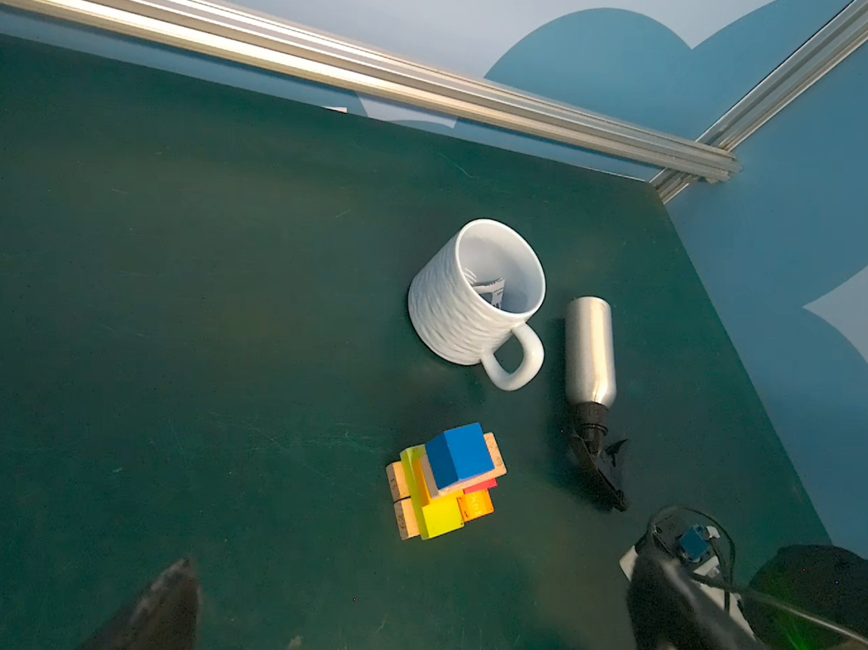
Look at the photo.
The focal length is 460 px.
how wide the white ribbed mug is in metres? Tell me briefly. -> Somewhere near 0.12 m.
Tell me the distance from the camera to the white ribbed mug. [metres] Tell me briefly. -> Roughly 0.39 m.
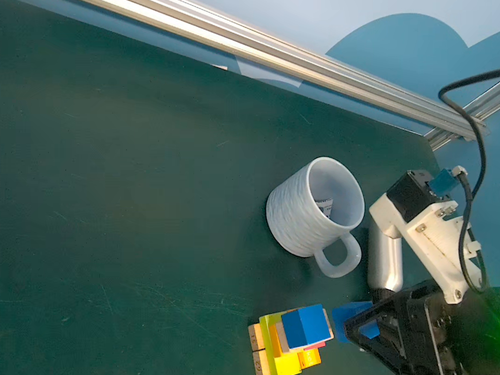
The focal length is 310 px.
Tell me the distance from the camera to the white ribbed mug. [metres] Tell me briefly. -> Roughly 0.37 m.
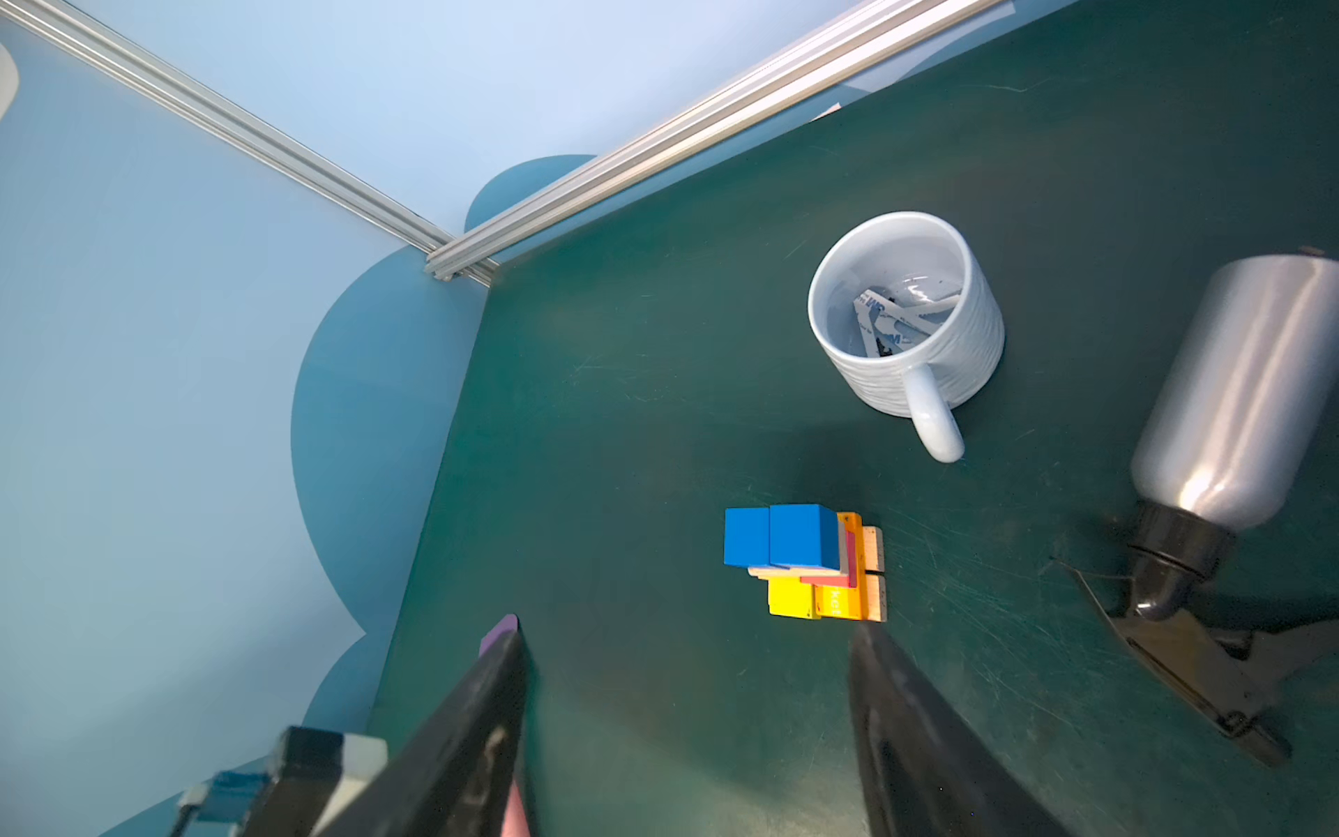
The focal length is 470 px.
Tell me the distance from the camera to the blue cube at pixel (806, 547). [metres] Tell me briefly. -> Roughly 0.25 m.
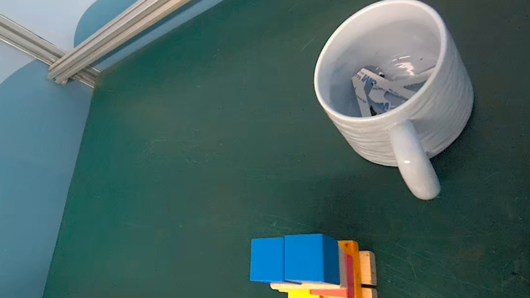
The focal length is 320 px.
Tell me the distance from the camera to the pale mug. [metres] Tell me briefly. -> Roughly 0.26 m.
